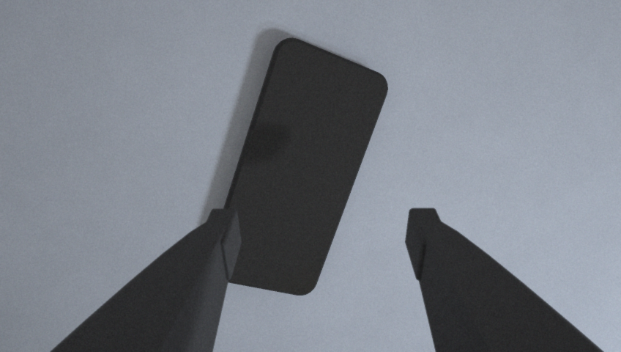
<question>Is the phone at [300, 163] more distant from the camera than 0.28 m?</question>
<answer>no</answer>
<question>How much distance separates the camera from the surface at [611, 249], in m? Use a full sentence.</question>
<answer>Relative to the camera, the surface at [611, 249] sits at a depth of 0.307 m.</answer>
<question>I'm wondering how far the surface at [359, 305] is from the phone at [300, 163]. [m] Use a full sentence.</question>
<answer>From the phone at [300, 163] to the surface at [359, 305] it is 0.111 m.</answer>
<question>is the surface at [571, 248] closer than 0.5 m to the camera</question>
<answer>yes</answer>
<question>In this image, which is closer: the surface at [612, 104] or the surface at [42, 316]? Use a full sentence.</question>
<answer>Between the surface at [42, 316] and the surface at [612, 104], the nearer to the camera turns out to be the surface at [42, 316].</answer>
<question>In three-dimensional space, how far apart are the surface at [612, 104] and the surface at [18, 235], in m? Use a full sentence.</question>
<answer>The 3D distance between the surface at [612, 104] and the surface at [18, 235] comes to 0.383 m.</answer>
<question>what depth is the surface at [18, 235] at
[m] Use a full sentence.</question>
<answer>Relative to the camera, the surface at [18, 235] sits at a depth of 0.194 m.</answer>
